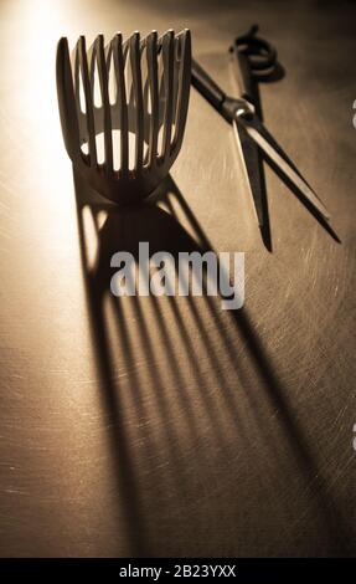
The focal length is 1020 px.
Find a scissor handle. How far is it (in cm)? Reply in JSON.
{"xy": [257, 52], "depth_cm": 74.9}
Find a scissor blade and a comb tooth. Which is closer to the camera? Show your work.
Scissor blade: at (251, 168), depth ≈ 62.3 cm
Comb tooth: at (138, 97), depth ≈ 55.9 cm
Comparison: 55.9 < 62.3
Closer: comb tooth
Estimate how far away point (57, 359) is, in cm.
52.7
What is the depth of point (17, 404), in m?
0.507
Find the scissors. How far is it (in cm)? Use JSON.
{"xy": [251, 121], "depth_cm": 65.2}
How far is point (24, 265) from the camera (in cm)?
57.0
